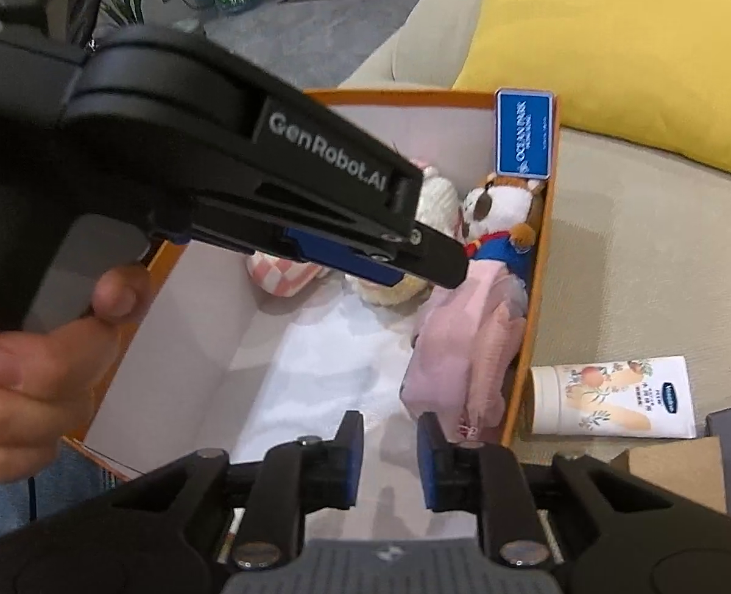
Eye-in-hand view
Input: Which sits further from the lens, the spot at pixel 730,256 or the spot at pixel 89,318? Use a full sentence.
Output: In this photo, of the spot at pixel 89,318 and the spot at pixel 730,256, the more distant one is the spot at pixel 730,256.
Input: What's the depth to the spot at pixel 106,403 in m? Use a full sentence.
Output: Looking through the camera, the spot at pixel 106,403 is about 0.215 meters away.
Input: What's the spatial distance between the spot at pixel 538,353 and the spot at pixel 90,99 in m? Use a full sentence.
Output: The actual distance between the spot at pixel 538,353 and the spot at pixel 90,99 is close to 0.298 meters.
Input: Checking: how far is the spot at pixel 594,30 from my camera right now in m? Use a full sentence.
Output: The depth of the spot at pixel 594,30 is 0.350 meters.
